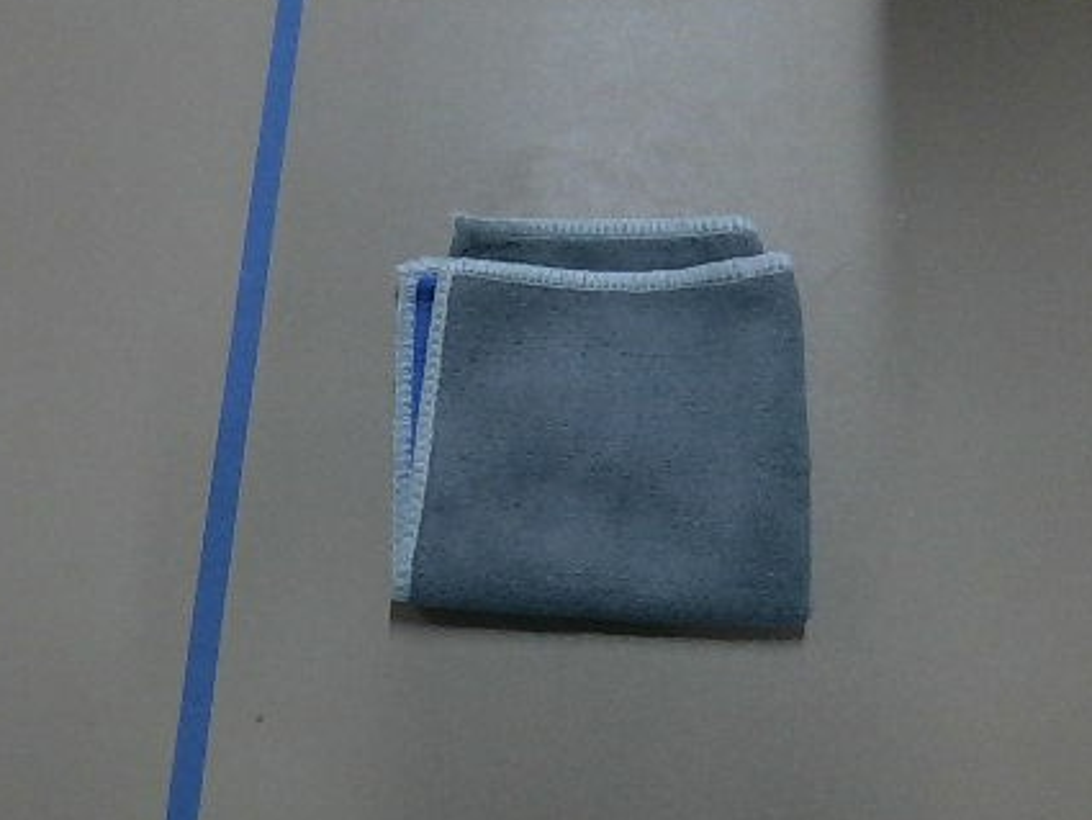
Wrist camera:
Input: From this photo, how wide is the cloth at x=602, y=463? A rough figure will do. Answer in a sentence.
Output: The estimated width of the cloth at x=602, y=463 is 126 mm.
